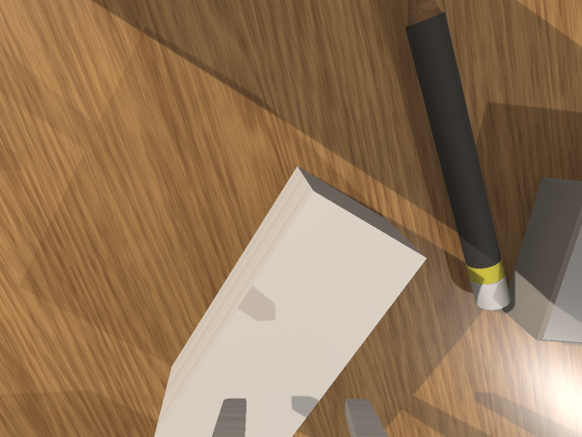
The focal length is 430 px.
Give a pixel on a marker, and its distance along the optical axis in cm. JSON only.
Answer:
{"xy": [456, 151], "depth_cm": 16.8}

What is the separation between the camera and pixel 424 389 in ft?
0.711

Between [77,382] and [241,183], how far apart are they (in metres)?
0.122

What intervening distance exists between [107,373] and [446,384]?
0.531 feet

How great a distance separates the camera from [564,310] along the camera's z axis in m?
0.178

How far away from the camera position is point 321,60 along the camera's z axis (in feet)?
0.544

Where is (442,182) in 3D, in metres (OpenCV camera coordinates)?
(0.062, -0.015, 0.186)

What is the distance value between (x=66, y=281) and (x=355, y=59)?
0.150m

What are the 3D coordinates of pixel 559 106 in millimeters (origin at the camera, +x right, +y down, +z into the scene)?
(106, -45, 181)

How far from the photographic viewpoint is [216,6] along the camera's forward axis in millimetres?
156

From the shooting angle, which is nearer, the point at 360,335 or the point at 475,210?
the point at 360,335

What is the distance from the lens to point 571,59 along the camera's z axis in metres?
0.176

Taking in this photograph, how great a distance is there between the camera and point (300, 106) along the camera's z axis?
0.170m

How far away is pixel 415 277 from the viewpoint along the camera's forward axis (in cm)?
19.8

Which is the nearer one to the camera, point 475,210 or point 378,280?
point 378,280

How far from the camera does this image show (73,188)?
0.556ft

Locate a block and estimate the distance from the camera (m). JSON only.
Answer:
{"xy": [289, 313], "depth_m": 0.149}
